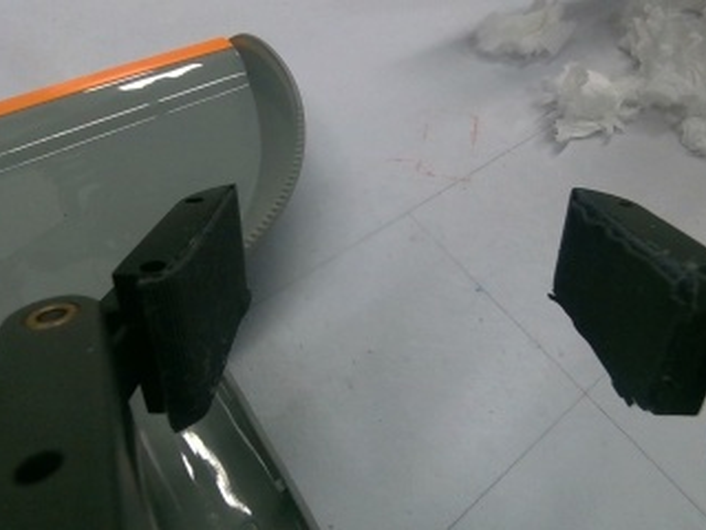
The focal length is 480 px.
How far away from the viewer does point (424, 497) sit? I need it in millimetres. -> 140 millimetres.
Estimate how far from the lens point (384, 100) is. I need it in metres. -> 0.229 metres.
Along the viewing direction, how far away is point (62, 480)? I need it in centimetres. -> 5.1 centimetres.
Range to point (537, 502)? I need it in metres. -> 0.140 metres.
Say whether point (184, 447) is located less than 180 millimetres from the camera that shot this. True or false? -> True.
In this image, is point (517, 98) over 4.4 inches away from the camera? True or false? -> True.
